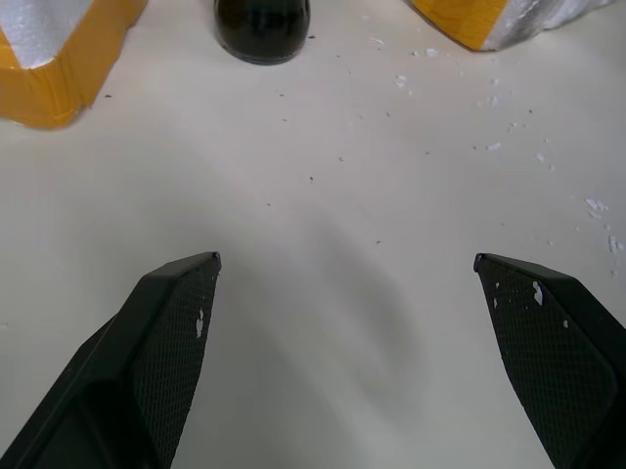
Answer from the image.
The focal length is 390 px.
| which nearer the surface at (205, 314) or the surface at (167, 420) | The surface at (167, 420). |
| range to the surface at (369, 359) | 15.2 centimeters. |
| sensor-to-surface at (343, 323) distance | 15.7 centimeters. |
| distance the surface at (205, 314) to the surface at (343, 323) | 8.0 centimeters. |
